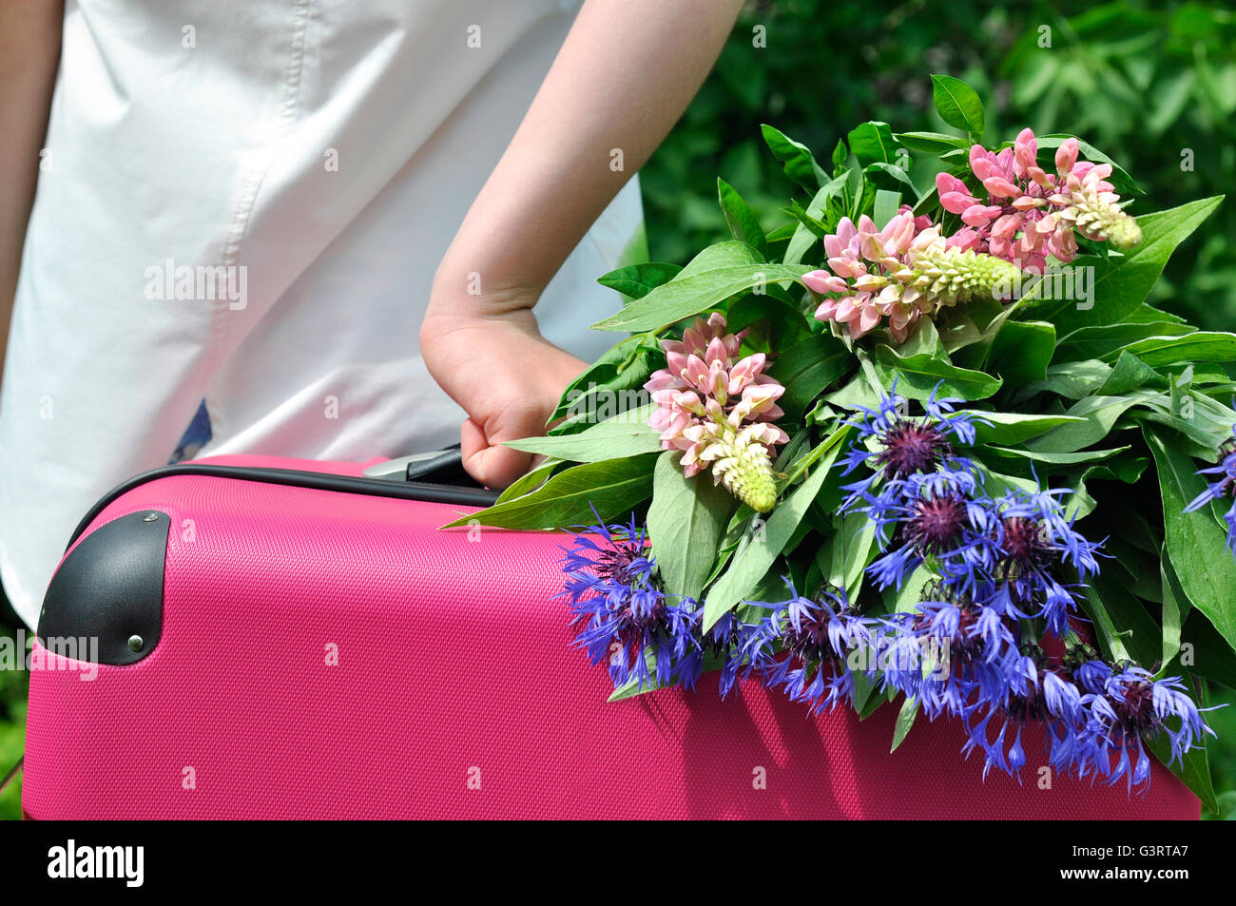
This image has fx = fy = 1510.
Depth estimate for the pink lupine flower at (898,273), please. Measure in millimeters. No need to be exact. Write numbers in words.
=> seven hundred thirty-seven millimetres
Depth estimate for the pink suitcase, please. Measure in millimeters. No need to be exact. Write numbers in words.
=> seven hundred eighty millimetres
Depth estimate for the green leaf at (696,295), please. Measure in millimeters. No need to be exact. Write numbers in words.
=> seven hundred fifty-seven millimetres
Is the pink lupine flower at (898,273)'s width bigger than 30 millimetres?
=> yes
